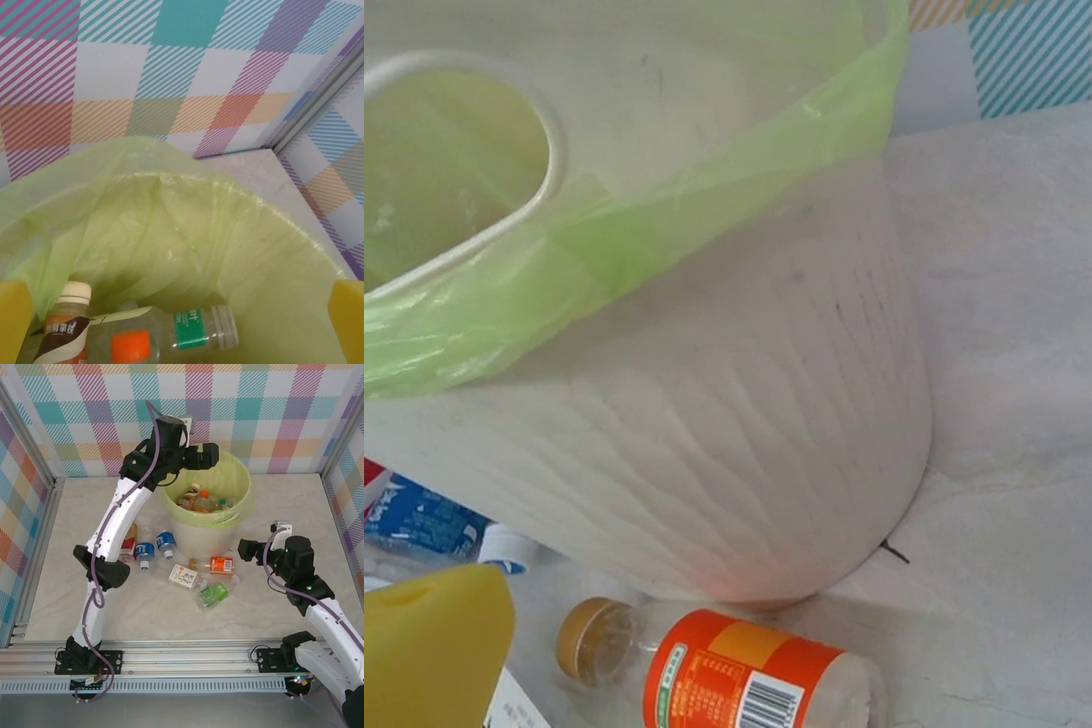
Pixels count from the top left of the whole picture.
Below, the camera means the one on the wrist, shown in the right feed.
Depth-wise, along the approach, the bin seen at (773,411) lies in front of the fingers by 0.10 m.
Along where the gripper points, the separation between its tips and the orange-label bottle seen at (749,685) is 0.08 m.
To line up with the orange-label bottle seen at (749,685), the gripper must shift left.
With respect to the gripper tips, the lateral displacement of the bin seen at (773,411) is 0.01 m to the left.
